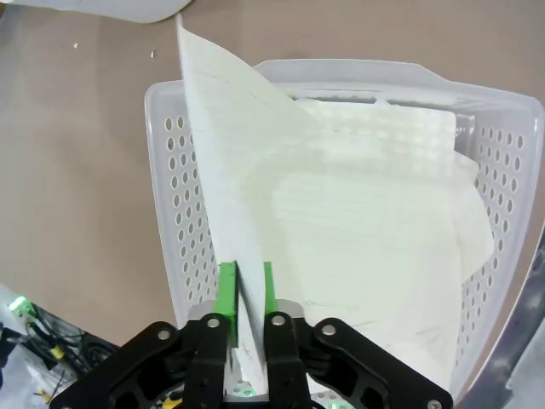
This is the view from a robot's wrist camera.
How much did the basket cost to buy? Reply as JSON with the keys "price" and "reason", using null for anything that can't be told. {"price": null, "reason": "The photo can't show what the basket cost."}
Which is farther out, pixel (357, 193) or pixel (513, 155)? Pixel (357, 193).
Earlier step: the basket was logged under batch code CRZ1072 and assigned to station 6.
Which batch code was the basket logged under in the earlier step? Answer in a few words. Batch code CRZ1072
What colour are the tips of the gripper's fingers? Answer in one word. Green
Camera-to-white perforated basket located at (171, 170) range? 179 mm.
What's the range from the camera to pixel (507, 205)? 139 mm.
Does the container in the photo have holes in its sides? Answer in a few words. Yes, it does.
